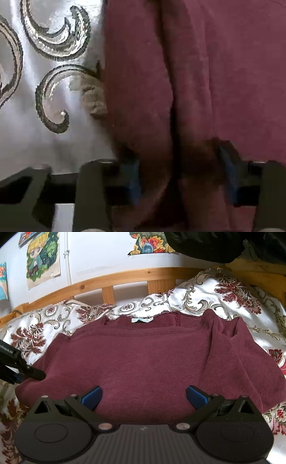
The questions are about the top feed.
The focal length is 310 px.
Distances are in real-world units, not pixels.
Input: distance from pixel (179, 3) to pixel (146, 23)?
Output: roughly 22 mm
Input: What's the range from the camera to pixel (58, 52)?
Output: roughly 169 mm
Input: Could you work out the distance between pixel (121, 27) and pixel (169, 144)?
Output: roughly 68 mm
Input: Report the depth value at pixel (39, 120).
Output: roughly 159 mm
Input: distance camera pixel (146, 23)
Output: roughly 161 mm
